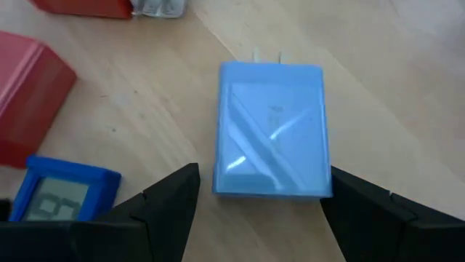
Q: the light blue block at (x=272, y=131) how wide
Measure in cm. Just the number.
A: 4.1
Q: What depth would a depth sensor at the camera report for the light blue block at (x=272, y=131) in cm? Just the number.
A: 8.6
